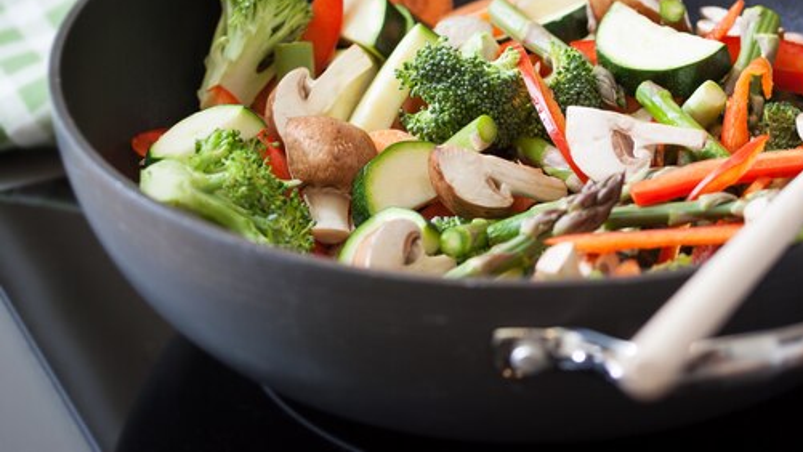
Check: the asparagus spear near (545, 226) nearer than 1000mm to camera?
Yes.

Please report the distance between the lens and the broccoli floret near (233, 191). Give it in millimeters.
629

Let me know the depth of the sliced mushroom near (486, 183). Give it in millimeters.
647

